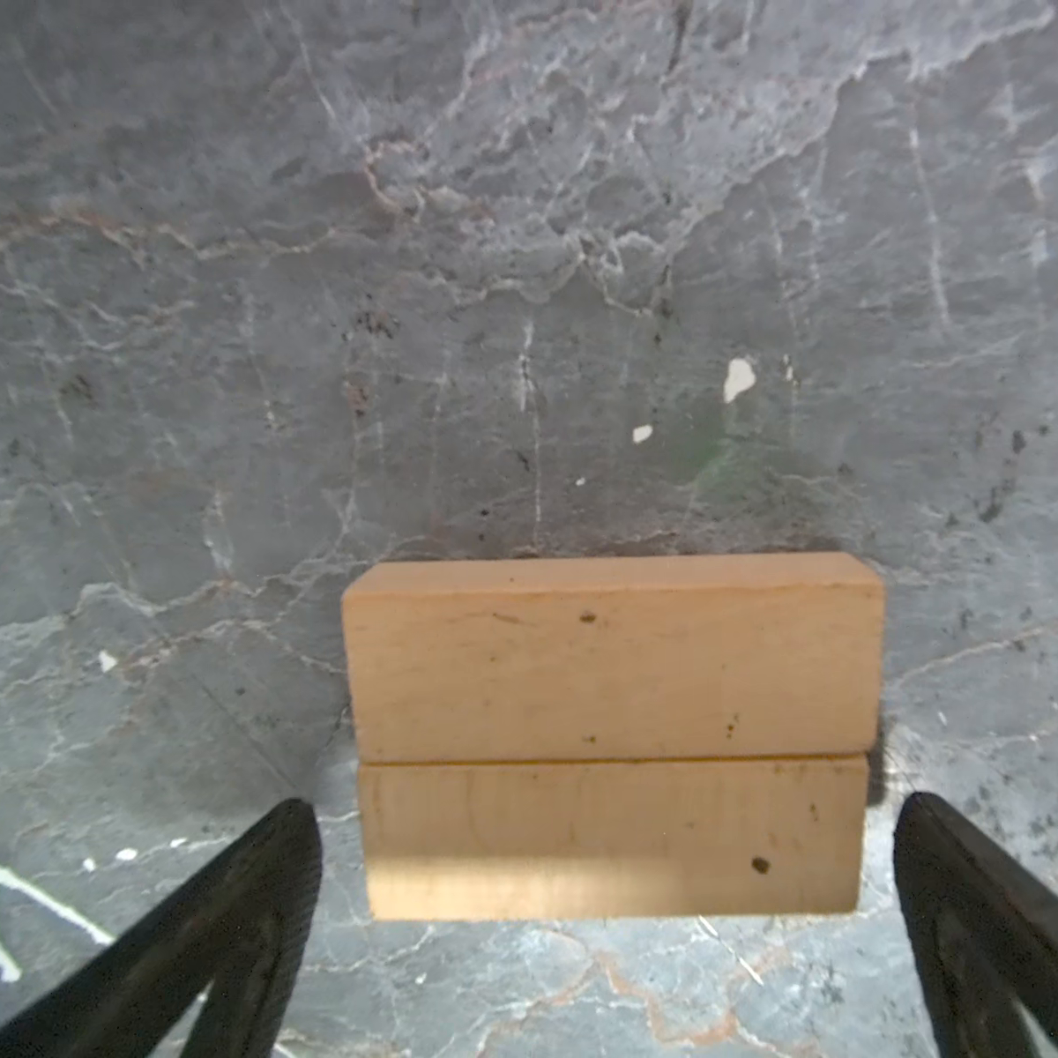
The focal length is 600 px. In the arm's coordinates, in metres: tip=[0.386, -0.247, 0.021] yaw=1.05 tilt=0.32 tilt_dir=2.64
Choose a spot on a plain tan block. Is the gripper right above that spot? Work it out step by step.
Plain tan block: pixel (606, 839)
Where the gripper would land: (602, 845)
Error right in the picture ≈ 0.000 m
Error up in the picture ≈ 0.004 m
Picture right, in the arm's axes = (cos(yaw), sin(yaw)) = (cos(1.05), sin(1.05)) = (0.498, 0.867)
Picture up, in the arm's axes = (-sin(yaw), cos(yaw)) = (-0.867, 0.498)
Move = error right × picture right + error up × picture up = 0.000 × (0.498, 0.867) + 0.004 × (-0.867, 0.498) = (-0.003, 0.002) m
New position = tip + move = (0.386, -0.247) + (-0.003, 0.002) = (0.383, -0.245) m
Length of the move = √((-0.003)² + 0.002²) = 0.004 m
Lined up (within 0.02 m)? 0.004 < 0.02, so yes
